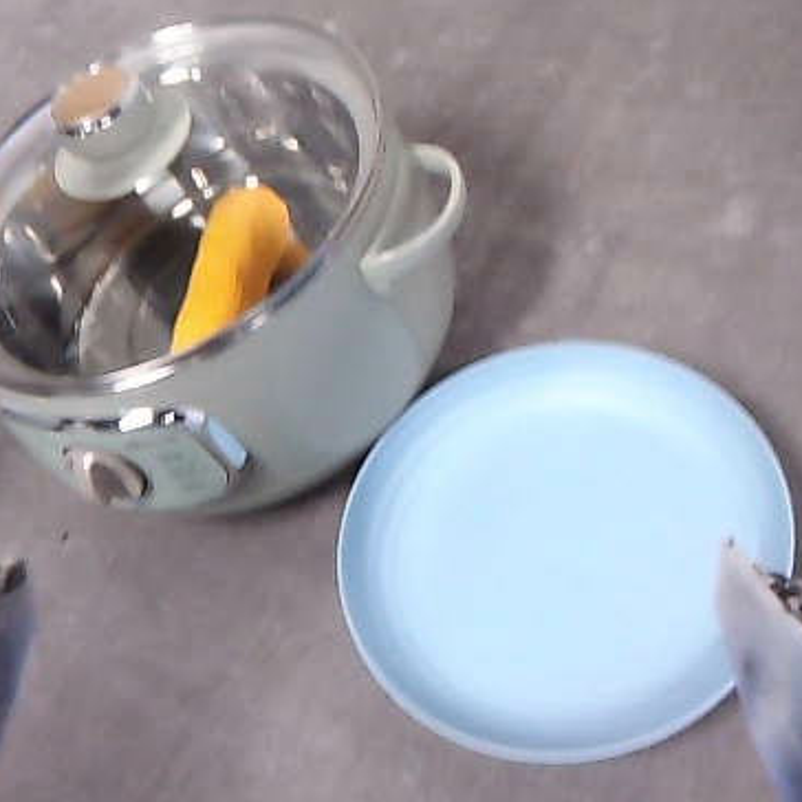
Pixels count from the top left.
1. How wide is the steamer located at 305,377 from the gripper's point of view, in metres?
Best guess: 0.229 metres.
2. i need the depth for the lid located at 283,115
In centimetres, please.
The lid located at 283,115 sits about 53.5 centimetres away.
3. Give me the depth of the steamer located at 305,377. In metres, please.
Somewhere near 0.438 metres.
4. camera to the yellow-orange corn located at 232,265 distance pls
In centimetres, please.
About 50.9 centimetres from the camera.
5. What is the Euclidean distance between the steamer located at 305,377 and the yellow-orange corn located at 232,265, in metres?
Straight line: 0.102 metres.
